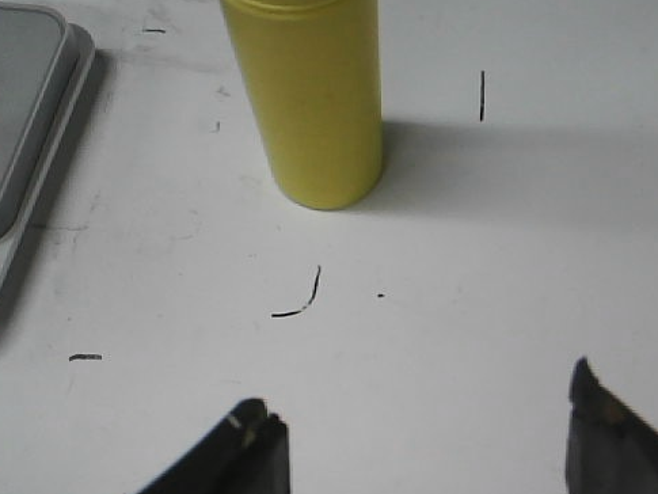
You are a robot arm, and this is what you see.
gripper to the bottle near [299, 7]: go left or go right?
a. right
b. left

b

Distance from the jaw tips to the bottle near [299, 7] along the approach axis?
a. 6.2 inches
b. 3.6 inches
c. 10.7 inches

a

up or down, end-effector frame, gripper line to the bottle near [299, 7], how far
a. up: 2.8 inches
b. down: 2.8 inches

a

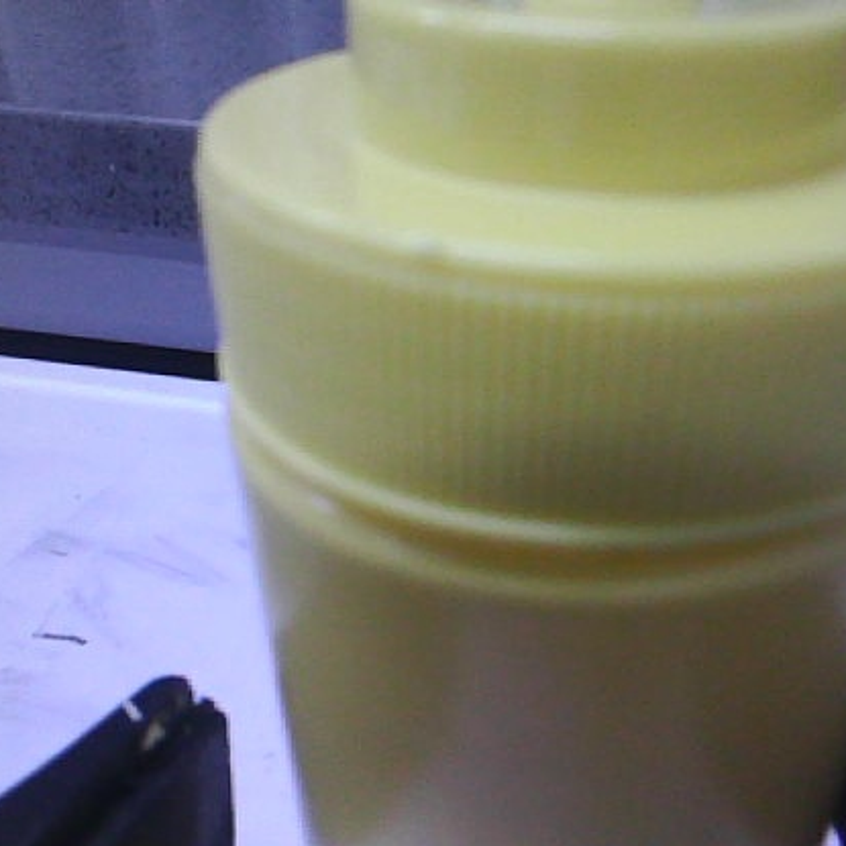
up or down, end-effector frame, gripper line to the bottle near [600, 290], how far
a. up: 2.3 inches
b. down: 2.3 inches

a

